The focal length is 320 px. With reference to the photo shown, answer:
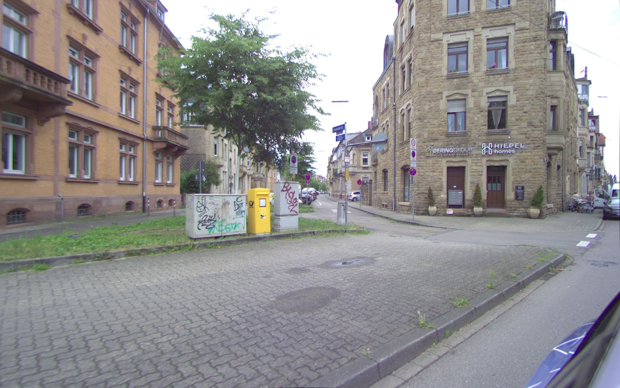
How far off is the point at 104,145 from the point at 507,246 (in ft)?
60.8

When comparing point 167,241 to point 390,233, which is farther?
point 390,233

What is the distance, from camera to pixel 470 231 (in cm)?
1289

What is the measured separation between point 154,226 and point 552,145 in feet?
73.5

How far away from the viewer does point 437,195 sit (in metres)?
20.4

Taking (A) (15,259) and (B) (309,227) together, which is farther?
(B) (309,227)

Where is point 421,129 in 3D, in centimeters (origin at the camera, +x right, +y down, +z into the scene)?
(746, -375, 2072)

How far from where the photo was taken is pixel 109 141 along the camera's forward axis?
1747 centimetres

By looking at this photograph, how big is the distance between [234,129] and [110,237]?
5059mm

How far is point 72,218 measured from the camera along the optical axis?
14.5m

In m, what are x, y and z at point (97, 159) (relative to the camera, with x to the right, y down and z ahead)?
(-10.65, -1.50, 16.35)

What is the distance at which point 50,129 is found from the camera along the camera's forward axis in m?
13.1

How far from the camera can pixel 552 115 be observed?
19827 mm

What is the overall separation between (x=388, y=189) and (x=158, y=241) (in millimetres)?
22793

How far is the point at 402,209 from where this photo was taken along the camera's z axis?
24134 millimetres

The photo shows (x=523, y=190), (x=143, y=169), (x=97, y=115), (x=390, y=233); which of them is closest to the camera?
(x=390, y=233)

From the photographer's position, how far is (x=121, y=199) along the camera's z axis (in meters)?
18.5

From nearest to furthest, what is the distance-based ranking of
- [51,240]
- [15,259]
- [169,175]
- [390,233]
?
[15,259] → [51,240] → [390,233] → [169,175]

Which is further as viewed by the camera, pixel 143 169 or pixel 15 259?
pixel 143 169

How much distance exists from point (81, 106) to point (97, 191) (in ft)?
13.3

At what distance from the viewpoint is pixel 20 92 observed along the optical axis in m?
11.2

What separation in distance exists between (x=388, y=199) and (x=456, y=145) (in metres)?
8.35

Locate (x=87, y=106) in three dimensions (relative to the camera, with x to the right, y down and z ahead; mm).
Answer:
(-10643, -3901, 15602)
